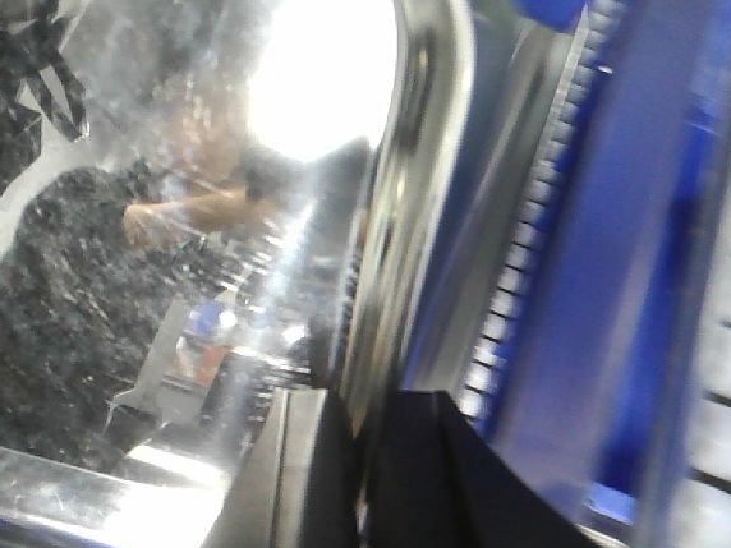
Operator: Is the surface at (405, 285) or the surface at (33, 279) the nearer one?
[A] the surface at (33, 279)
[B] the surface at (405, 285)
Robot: B
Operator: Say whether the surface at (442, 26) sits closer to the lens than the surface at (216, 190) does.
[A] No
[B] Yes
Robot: B
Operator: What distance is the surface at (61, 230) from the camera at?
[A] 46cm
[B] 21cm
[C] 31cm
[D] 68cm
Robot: B
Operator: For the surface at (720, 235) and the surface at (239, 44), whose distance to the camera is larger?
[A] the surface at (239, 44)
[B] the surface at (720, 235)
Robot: B
